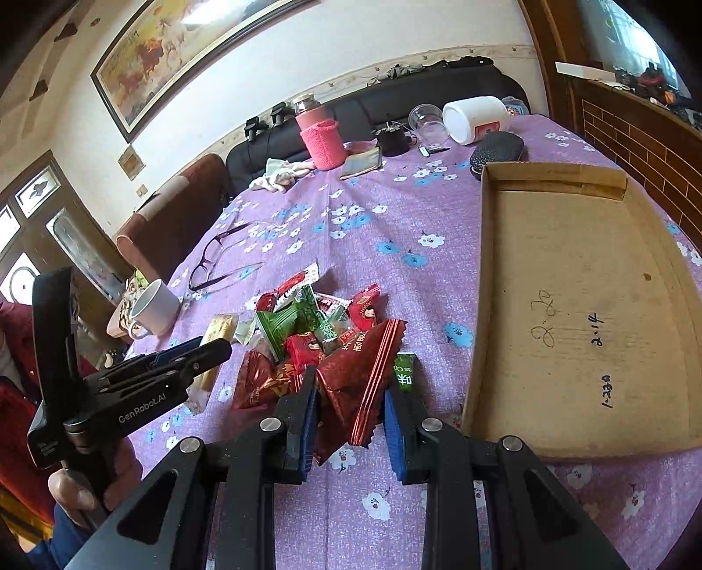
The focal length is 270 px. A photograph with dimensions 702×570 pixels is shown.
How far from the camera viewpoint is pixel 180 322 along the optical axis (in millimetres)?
360

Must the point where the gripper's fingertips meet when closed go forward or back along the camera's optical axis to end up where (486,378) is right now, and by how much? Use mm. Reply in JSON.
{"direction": "forward", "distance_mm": 29}

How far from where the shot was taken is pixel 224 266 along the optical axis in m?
0.433

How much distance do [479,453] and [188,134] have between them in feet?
7.550

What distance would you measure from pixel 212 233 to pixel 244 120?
4.645ft

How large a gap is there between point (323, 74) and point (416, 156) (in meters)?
1.359

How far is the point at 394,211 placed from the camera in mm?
326

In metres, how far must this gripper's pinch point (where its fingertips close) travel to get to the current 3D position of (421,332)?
0.092

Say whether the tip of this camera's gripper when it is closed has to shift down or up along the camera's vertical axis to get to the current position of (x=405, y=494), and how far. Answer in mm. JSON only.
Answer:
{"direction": "down", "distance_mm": 80}

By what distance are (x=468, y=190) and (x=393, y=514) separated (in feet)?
1.145

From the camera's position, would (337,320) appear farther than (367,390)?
Yes

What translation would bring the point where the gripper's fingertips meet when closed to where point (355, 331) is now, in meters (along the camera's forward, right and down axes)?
(0.074, 0.005, -0.015)

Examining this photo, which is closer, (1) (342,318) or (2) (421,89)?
(1) (342,318)

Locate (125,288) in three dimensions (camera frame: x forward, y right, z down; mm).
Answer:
(2178, -2384, -156)

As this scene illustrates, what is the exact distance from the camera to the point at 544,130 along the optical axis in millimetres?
335

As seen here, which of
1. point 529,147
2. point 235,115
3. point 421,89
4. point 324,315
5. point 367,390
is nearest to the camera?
point 367,390

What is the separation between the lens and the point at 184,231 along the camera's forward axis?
52.81 inches

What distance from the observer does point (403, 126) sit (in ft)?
1.495

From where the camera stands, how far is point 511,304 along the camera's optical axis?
0.183 m

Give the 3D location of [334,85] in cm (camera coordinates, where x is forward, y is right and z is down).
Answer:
(123.1, -7.8, -131.3)

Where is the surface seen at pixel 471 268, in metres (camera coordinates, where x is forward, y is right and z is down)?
(0.224, 0.113, -0.031)

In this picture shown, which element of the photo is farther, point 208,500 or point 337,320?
point 337,320

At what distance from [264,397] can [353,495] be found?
9.6 centimetres

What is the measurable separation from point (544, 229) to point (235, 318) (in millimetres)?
306

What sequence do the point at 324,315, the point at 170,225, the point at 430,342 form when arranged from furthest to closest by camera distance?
the point at 170,225 > the point at 324,315 > the point at 430,342

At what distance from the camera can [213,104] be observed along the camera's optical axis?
1.319 meters

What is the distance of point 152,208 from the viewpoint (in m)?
1.135
